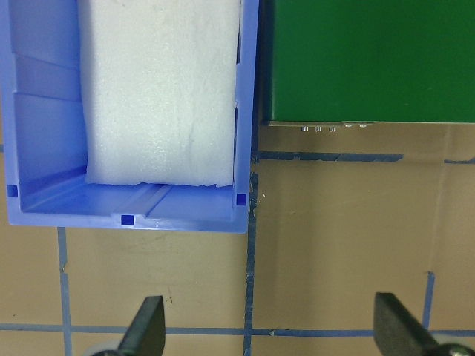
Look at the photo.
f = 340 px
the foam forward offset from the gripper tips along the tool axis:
230 mm
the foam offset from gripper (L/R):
101 mm to the left
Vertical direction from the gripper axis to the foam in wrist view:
up
